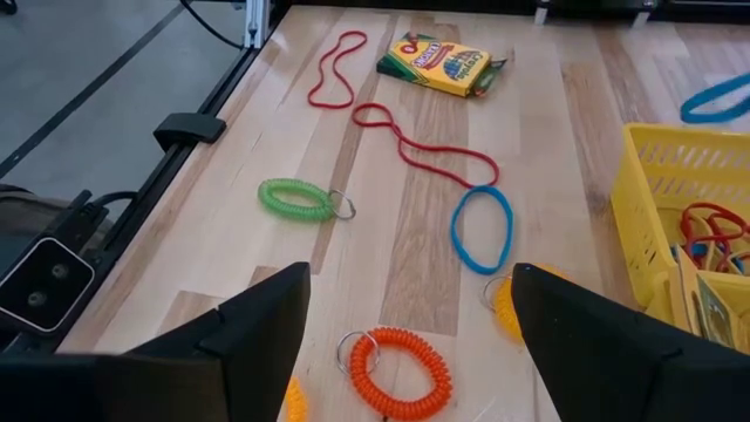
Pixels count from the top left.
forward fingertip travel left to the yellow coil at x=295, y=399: 56 mm.
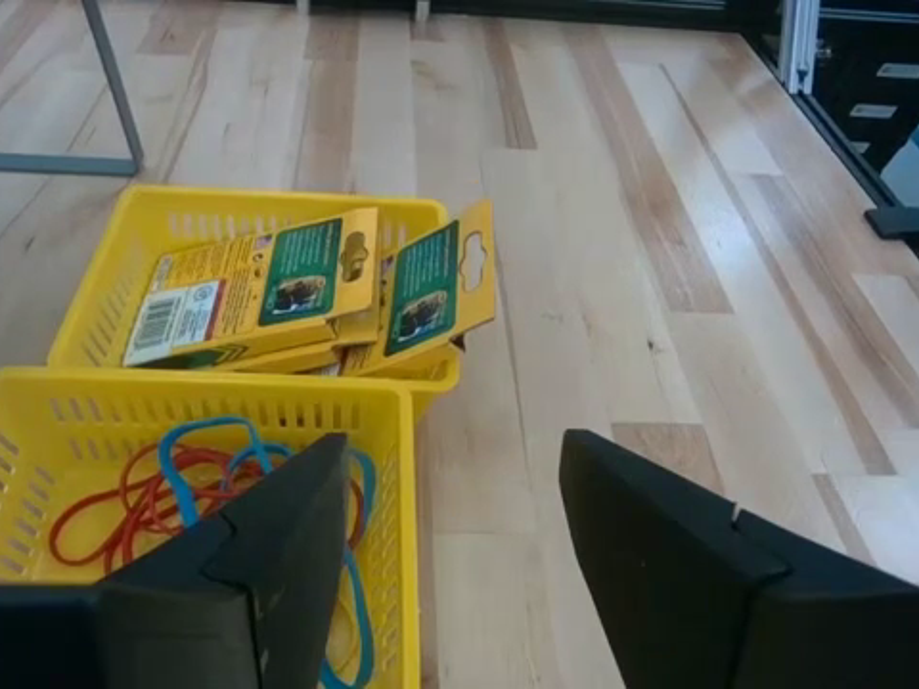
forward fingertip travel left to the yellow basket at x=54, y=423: 114 mm.
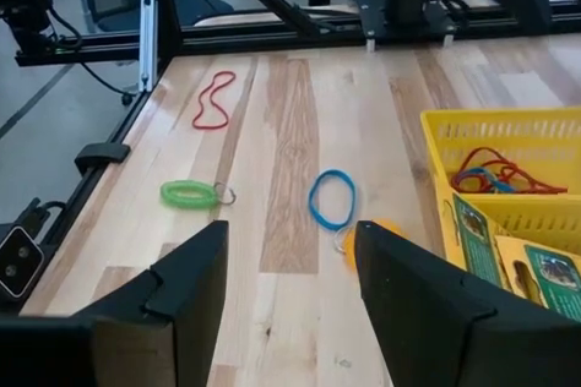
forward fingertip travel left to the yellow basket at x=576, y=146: 235 mm.
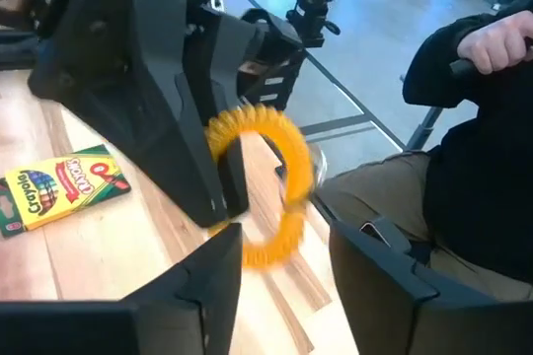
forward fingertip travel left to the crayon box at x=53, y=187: 195 mm.
